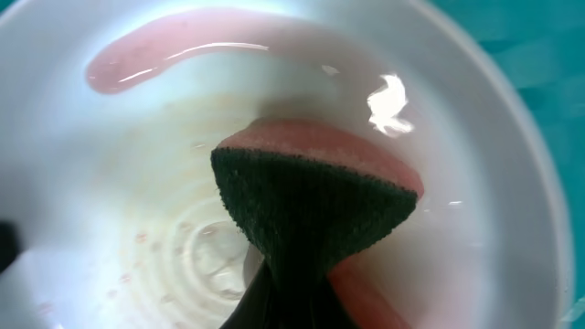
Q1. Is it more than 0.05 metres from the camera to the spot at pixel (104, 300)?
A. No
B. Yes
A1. B. Yes

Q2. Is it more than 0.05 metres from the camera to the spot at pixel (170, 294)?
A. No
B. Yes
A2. B. Yes

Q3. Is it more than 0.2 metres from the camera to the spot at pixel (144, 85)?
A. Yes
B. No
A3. B. No

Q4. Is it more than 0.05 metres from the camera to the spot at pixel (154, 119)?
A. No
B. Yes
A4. B. Yes

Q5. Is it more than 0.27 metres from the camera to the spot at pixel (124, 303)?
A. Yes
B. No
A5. B. No

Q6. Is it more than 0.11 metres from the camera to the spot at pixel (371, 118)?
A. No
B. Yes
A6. A. No

